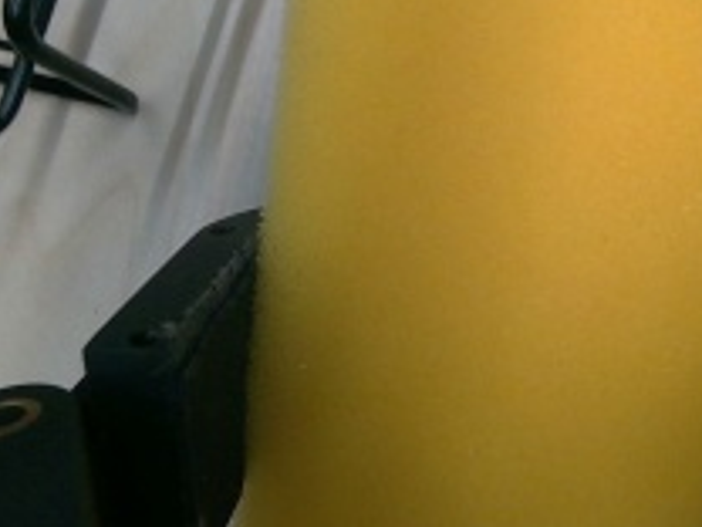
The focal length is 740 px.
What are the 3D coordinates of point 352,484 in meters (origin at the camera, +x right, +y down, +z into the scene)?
(0.001, 0.023, 0.081)

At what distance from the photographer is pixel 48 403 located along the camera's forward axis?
0.072 m

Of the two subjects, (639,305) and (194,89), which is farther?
(194,89)

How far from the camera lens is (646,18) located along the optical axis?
0.076 metres

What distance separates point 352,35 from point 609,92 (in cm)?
2.9

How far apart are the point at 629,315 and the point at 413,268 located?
24mm

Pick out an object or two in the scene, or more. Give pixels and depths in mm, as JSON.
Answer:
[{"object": "yellow sponge", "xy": [561, 221], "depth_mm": 77}]

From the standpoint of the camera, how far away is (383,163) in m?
0.080

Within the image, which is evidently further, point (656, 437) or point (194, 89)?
point (194, 89)

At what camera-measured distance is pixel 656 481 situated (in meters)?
0.075

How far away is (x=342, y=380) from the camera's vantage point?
3.21 inches

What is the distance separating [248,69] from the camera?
16.3 centimetres

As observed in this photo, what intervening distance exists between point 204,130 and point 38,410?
0.101 metres

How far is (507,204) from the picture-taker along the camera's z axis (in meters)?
0.078

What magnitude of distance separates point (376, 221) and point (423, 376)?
0.69 inches

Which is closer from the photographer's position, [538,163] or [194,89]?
[538,163]

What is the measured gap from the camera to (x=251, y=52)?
163 mm

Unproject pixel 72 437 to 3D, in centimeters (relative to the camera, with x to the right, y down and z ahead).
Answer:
(-2.3, 1.4, 6.7)
